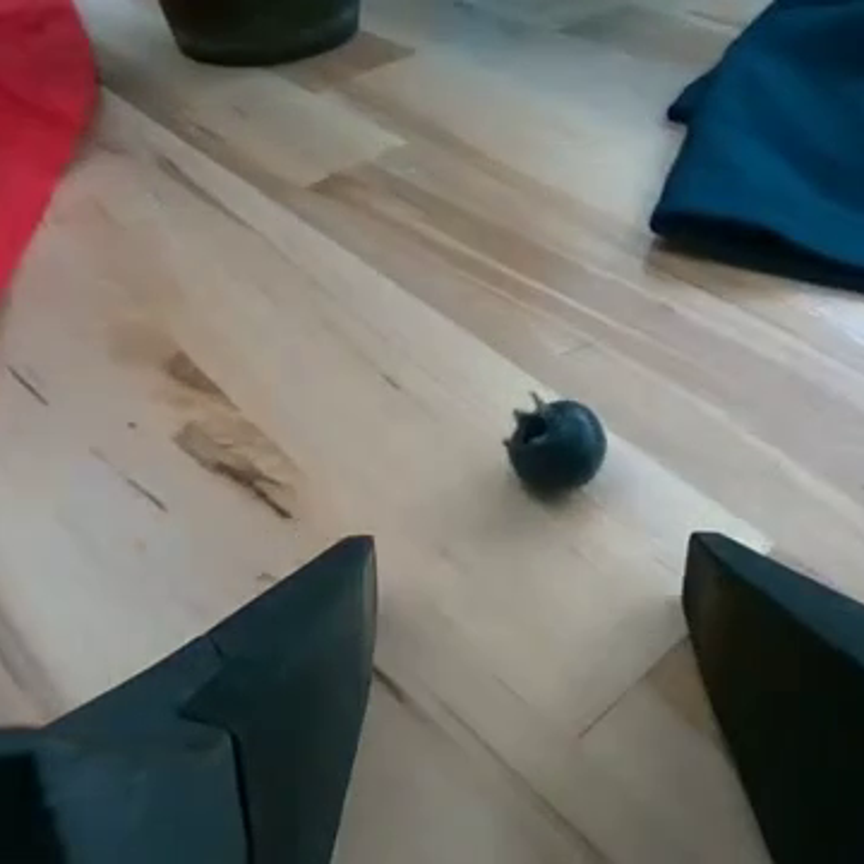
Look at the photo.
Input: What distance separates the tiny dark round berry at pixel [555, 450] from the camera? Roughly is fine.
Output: 12cm
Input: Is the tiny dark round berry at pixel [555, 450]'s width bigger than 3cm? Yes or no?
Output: no
